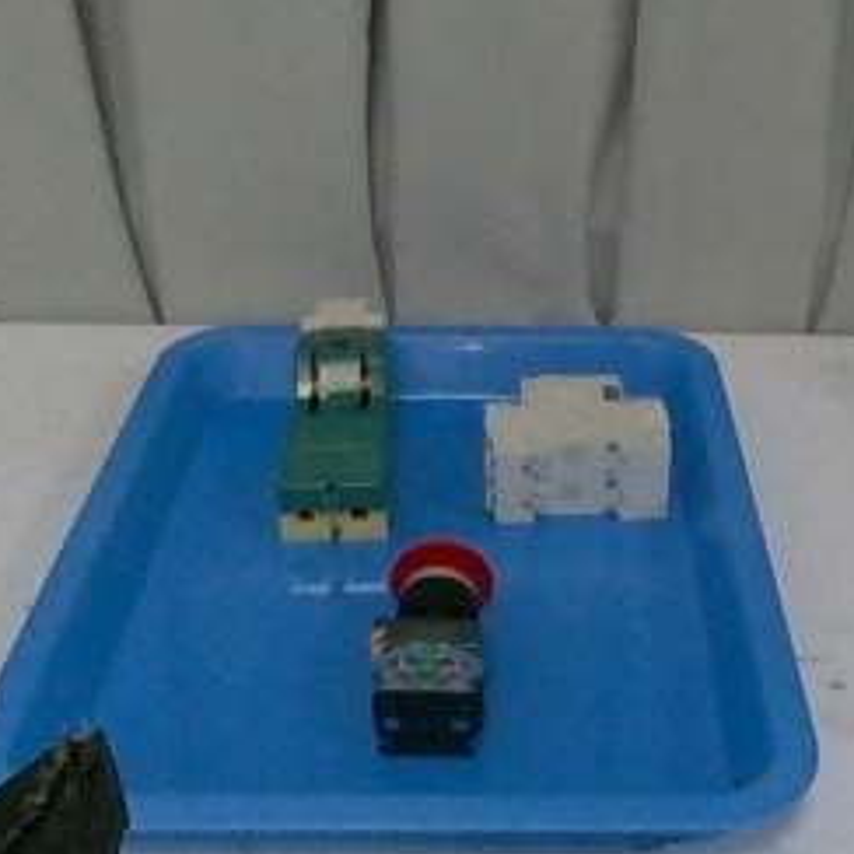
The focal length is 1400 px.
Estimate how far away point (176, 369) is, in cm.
64.3
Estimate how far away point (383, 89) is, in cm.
66.4
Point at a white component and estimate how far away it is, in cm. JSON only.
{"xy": [582, 446], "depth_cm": 58.1}
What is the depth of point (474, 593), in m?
0.506
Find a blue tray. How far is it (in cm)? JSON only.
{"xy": [183, 631], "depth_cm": 53.0}
